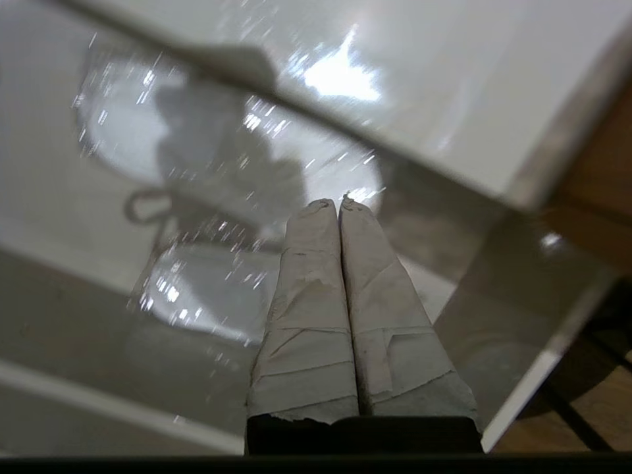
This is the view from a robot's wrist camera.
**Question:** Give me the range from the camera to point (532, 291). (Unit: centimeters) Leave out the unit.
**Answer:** 37.7

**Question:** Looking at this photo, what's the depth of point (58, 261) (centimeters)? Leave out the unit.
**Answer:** 40.3

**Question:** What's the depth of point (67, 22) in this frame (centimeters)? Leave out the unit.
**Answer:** 33.4

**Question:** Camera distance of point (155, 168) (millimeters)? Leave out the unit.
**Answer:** 385

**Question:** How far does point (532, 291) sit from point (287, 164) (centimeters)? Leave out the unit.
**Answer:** 25.0

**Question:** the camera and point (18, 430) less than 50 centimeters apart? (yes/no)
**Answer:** Yes

